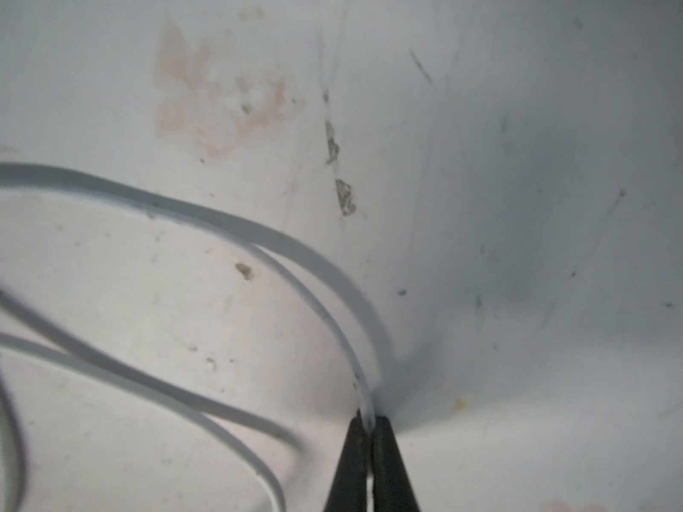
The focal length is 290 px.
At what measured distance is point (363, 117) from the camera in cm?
7.3

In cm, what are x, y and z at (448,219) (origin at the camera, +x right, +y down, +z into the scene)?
(3.1, -1.0, 8.1)

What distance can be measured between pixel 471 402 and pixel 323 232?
7.6 centimetres

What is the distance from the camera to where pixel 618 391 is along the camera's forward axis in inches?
3.93

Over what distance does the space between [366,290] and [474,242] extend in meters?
0.035

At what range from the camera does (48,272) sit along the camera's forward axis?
8.0 cm

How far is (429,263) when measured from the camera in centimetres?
8.4

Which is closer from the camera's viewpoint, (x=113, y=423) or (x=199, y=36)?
(x=199, y=36)

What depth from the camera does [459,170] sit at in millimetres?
78

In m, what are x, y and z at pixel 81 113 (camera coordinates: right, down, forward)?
(-0.059, -0.030, 0.071)

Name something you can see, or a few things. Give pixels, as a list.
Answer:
- thin white cable (365, 395)

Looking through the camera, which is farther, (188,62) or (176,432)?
(176,432)

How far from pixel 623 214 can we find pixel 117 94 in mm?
140

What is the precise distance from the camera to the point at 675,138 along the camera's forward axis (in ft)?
0.255

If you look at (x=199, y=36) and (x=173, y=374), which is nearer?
(x=199, y=36)

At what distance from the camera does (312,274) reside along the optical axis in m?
0.083

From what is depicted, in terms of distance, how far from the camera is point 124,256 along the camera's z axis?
7.9 centimetres

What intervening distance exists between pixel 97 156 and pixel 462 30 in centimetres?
9.2
